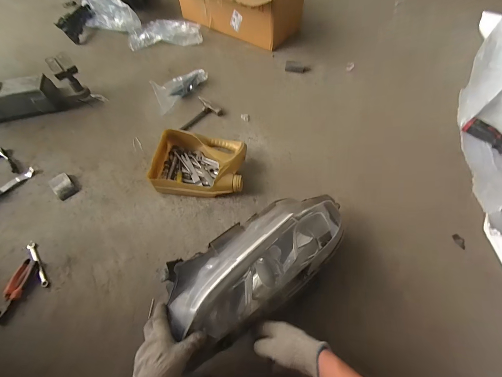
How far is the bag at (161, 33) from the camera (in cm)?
131.0
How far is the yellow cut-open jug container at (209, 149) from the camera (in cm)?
83.4
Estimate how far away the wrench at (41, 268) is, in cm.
71.6
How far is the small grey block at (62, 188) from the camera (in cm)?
84.2
